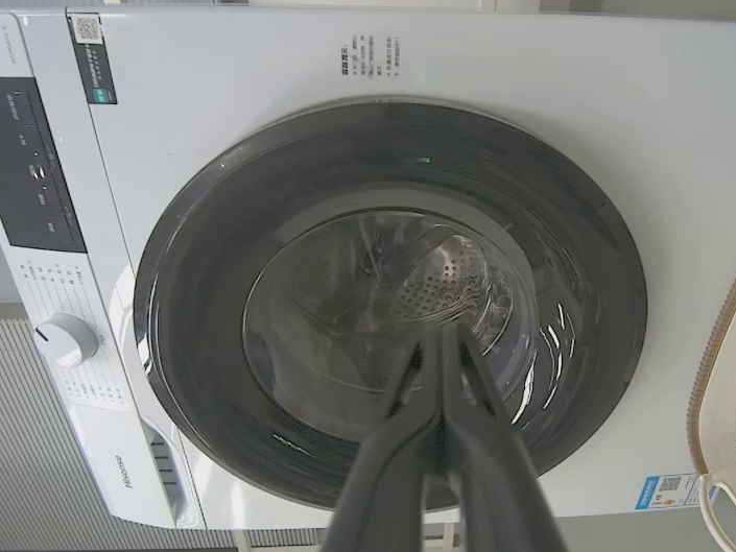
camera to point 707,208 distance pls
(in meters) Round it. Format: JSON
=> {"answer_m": 0.43}
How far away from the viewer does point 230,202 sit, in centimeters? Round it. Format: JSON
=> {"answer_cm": 40}
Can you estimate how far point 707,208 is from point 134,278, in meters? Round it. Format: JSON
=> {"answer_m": 0.51}
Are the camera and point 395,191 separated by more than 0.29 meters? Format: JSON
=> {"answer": true}
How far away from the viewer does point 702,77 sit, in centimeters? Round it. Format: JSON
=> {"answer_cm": 37}
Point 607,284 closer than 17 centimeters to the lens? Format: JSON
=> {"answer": false}
